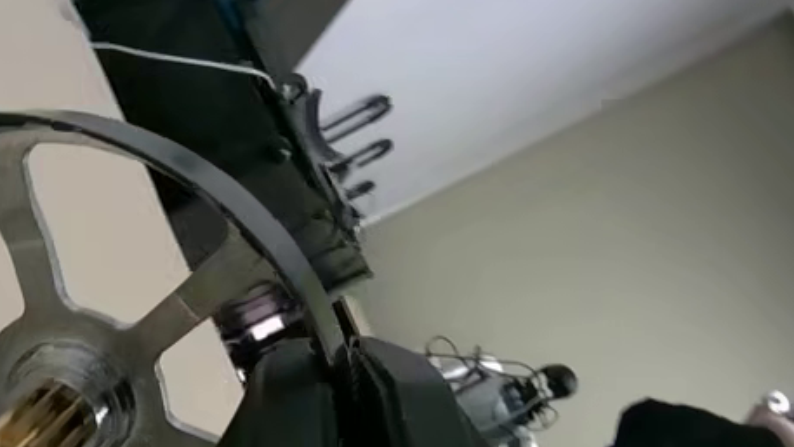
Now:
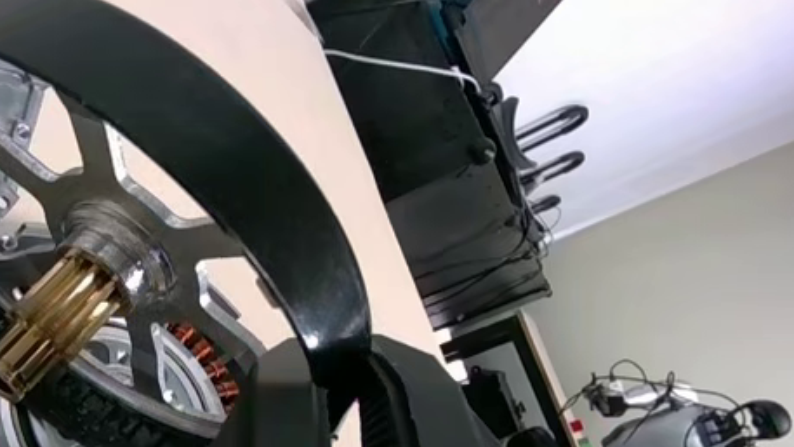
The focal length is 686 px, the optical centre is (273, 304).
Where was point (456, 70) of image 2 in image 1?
[248, 66]
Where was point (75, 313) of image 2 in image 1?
moved
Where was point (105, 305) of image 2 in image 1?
moved
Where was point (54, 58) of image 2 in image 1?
moved
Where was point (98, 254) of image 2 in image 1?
moved
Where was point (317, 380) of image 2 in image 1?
on the gripper
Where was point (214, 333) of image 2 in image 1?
on the gripper
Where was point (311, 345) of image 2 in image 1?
moved
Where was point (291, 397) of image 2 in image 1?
on the gripper
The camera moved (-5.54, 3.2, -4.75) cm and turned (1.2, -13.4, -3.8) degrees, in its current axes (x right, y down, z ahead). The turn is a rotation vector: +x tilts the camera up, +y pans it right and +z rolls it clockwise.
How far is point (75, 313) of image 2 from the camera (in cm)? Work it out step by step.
In image 1: it moved, so can't triangulate
Depth ≈ 10.2 cm
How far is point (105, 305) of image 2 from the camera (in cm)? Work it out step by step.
In image 1: it moved, so can't triangulate
Depth ≈ 10.3 cm
